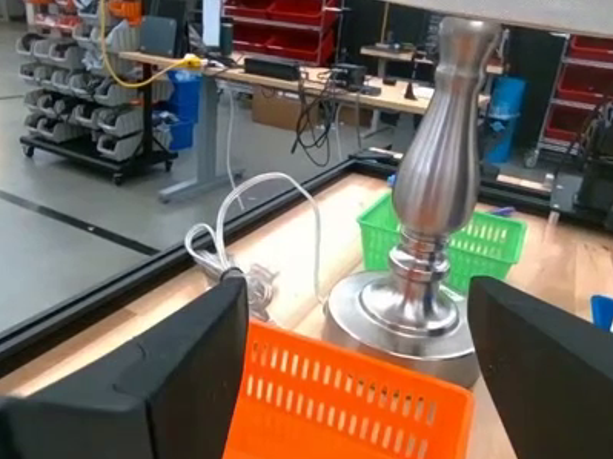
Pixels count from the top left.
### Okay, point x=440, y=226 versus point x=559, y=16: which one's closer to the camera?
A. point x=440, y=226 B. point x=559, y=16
B

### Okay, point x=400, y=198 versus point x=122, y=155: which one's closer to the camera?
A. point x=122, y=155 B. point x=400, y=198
B

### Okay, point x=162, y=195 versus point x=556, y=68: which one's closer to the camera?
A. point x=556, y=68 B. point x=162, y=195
B

